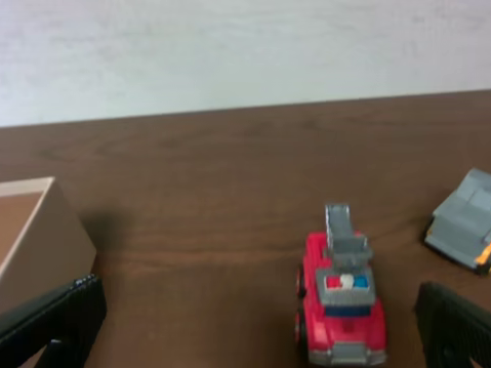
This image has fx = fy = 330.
The left-right offset of the red toy truck located at (338, 319) with respect to the end effector is 5.6 cm right.
Along where the gripper points, the separation between its tips and the red toy truck located at (338, 319) is 9.9 cm.
Along the gripper's pointing direction, the wheeled yellow truck located at (473, 229) lies ahead of the fingertips by 15.7 cm.
The left/right gap between the gripper fingers and the wheeled yellow truck located at (473, 229) measures 17.4 cm right.
